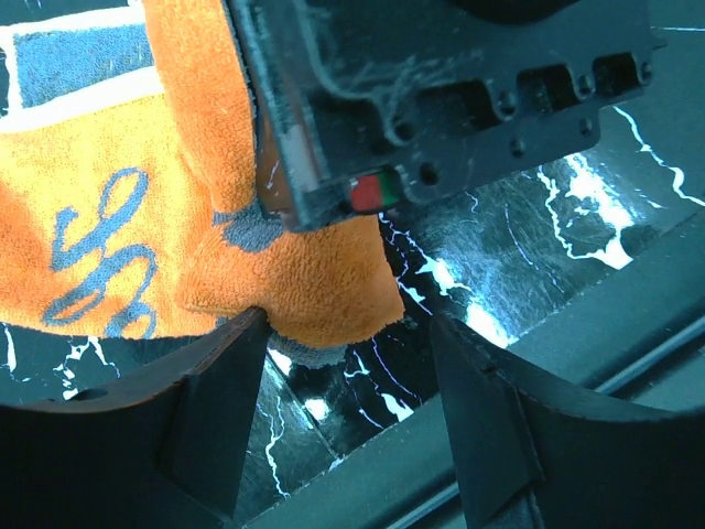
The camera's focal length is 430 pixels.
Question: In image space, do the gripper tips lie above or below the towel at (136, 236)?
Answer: below

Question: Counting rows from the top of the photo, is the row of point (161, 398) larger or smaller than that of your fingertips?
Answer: larger

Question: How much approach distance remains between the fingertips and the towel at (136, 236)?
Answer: 1.7 inches

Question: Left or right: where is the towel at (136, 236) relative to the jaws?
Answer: left

